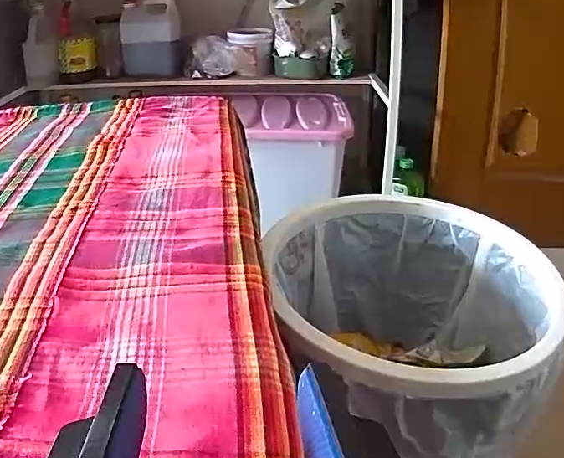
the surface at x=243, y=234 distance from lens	33.1 cm
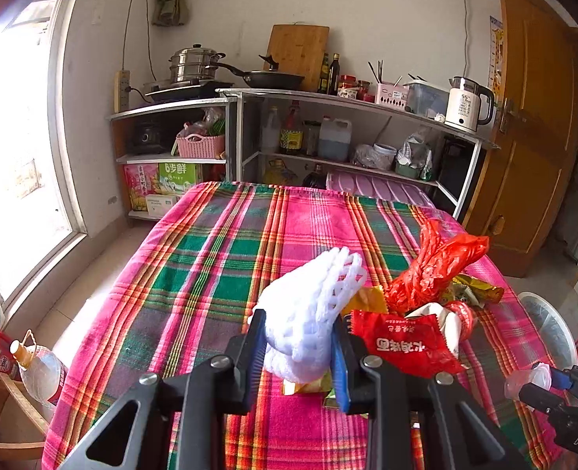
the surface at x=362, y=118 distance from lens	118.6 cm
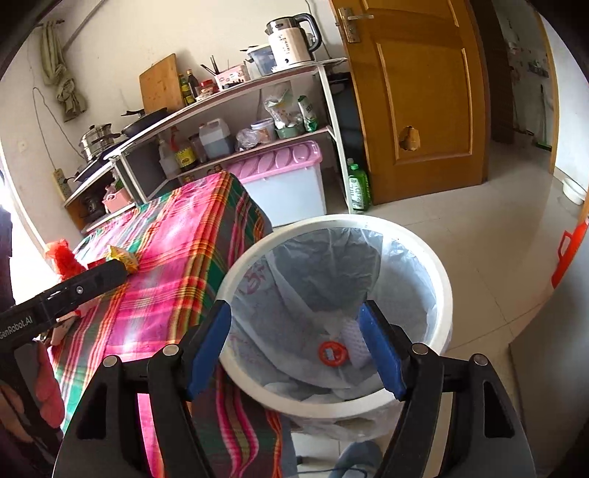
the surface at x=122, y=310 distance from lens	20.2 cm
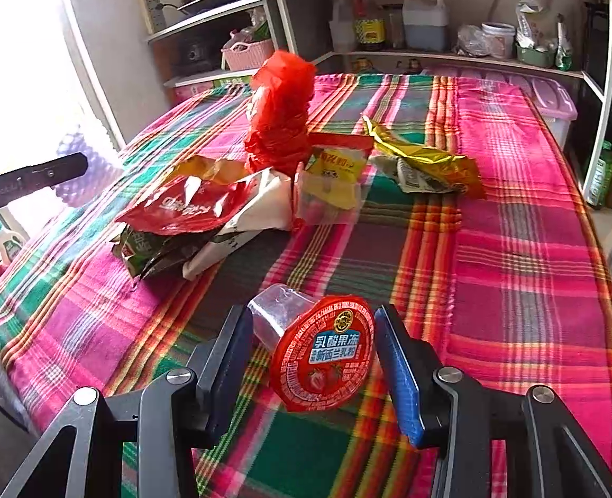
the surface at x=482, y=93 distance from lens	34.1 cm
